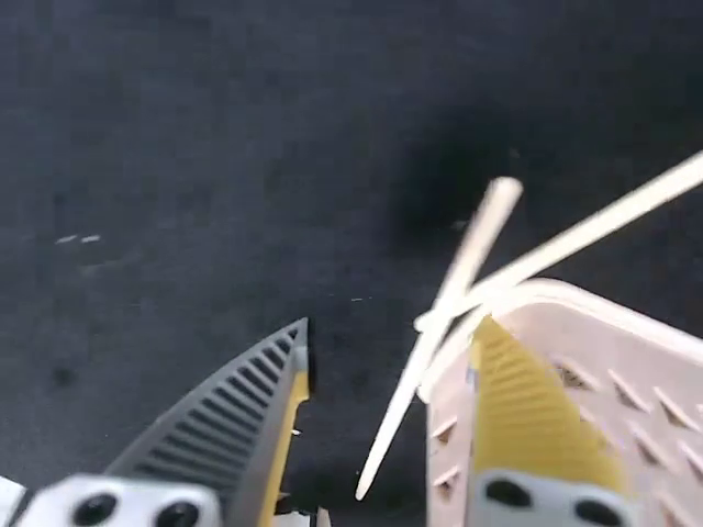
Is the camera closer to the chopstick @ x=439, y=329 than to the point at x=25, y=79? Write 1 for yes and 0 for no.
0
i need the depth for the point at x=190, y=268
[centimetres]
About 16.1 centimetres.
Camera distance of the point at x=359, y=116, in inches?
Approximately 4.9 inches.
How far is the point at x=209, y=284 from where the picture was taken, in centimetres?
Roughly 16.5 centimetres.
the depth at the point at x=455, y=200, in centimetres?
I'd say 13.7 centimetres.
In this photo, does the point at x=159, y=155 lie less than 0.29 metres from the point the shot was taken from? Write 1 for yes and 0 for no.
1
